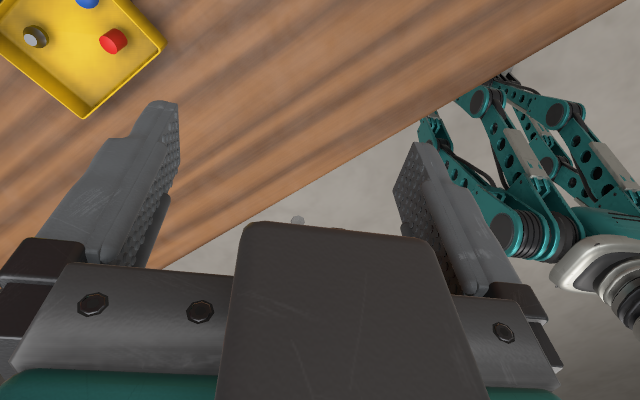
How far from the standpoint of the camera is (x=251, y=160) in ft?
1.70

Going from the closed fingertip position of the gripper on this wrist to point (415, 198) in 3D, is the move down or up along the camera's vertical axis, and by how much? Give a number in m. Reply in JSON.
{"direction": "down", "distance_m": 0.020}

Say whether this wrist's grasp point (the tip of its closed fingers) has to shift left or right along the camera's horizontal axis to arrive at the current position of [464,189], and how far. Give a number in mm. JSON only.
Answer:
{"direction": "right", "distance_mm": 62}

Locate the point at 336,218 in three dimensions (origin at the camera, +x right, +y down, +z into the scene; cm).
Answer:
(7.7, 8.6, 172.1)

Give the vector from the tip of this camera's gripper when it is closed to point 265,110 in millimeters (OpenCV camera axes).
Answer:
(-60, -94, 314)

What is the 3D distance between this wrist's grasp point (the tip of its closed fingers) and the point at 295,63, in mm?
311

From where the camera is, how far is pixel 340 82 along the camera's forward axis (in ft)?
1.48

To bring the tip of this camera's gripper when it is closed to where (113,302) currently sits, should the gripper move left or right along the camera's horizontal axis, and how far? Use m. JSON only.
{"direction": "left", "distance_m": 0.026}

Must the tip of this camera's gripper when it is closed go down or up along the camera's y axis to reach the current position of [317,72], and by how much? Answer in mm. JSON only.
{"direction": "up", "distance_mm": 132}

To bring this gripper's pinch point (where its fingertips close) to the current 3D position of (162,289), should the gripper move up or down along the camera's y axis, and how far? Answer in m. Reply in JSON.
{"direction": "down", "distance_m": 0.037}

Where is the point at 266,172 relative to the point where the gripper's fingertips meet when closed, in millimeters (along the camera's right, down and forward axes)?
(-68, -19, 377)

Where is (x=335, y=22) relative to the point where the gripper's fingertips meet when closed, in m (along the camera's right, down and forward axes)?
(0.027, -0.175, 0.250)

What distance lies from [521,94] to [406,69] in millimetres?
777

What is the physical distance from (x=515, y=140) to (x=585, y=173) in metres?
0.21

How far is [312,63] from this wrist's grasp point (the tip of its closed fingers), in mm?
312

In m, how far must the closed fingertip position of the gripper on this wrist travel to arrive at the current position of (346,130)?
0.35

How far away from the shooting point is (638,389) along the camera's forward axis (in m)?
3.15

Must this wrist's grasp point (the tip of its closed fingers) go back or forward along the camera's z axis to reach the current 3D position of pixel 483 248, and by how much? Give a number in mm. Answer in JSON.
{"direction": "back", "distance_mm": 47}

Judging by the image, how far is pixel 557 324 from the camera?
2.41 m

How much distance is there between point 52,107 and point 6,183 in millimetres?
165
